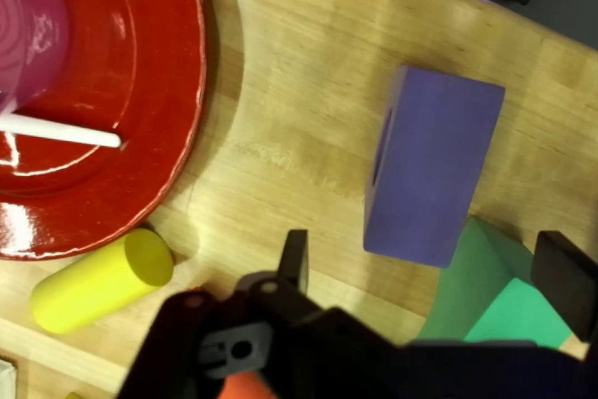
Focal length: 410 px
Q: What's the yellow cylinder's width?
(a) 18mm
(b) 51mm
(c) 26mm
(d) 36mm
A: d
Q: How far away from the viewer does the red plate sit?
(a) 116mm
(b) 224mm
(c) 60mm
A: b
